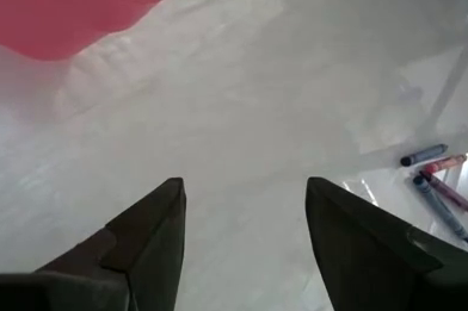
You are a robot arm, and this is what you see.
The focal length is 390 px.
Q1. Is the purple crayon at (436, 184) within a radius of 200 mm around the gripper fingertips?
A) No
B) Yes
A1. A

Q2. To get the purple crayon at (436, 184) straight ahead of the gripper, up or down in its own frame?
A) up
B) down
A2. B

